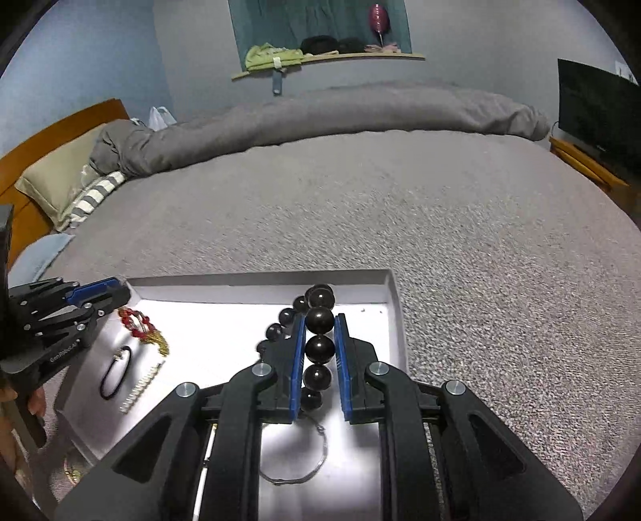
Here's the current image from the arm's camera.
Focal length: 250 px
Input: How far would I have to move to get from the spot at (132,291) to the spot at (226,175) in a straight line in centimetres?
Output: ~35.6 cm
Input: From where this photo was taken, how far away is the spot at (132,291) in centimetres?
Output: ~23.4 cm
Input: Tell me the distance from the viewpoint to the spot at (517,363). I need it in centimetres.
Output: ~11.9 cm
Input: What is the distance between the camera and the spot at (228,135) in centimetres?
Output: ~61.4 cm
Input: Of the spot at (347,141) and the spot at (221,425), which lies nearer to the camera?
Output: the spot at (221,425)
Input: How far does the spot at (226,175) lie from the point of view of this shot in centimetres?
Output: ~50.4 cm
